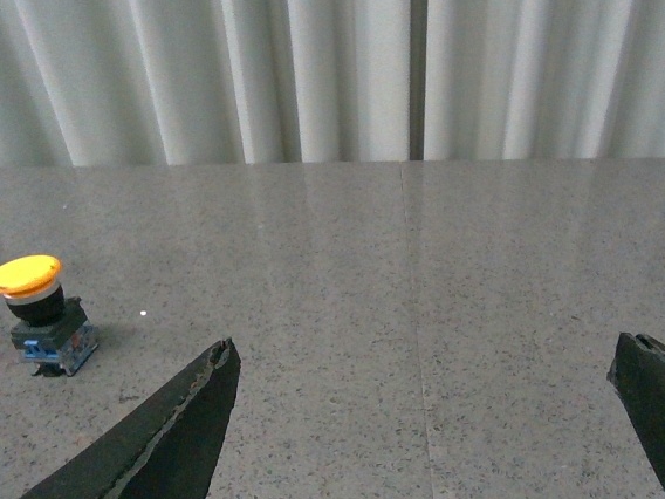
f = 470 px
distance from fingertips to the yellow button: 29.5cm
